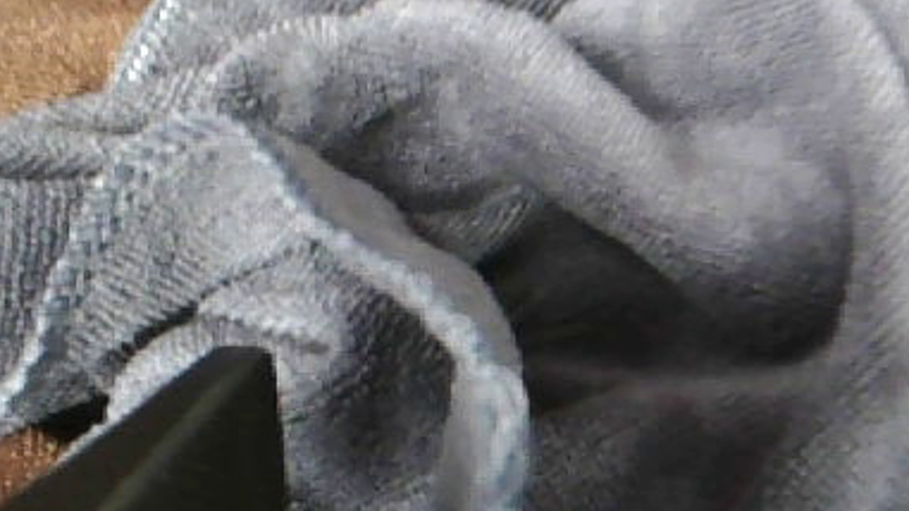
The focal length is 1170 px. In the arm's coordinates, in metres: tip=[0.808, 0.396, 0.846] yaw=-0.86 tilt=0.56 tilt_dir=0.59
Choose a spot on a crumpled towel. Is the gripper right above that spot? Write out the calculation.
Crumpled towel: at (645, 196)
Going straight down, the gripper lands at: (590, 408)
Gap right in the image ≈ 0.007 m
Gap up in the image ≈ 0.028 m
Image right, in the arm's axes = (cos(yaw), sin(yaw)) = (cos(-0.86), sin(-0.86)) = (0.652, -0.758)
Image up, in the arm's axes = (-sin(yaw), cos(yaw)) = (0.758, 0.652)
Move = gap right · image right + gap up · image up = 0.007 · (0.652, -0.758) + 0.028 · (0.758, 0.652) = (0.026, 0.013) m
New position = tip + move = (0.808, 0.396) + (0.026, 0.013) = (0.834, 0.409) m
Distance to move = √(0.026² + 0.013²) = 0.029 m
Lined up (within 0.02 m)? 0.029 ≥ 0.02, so no
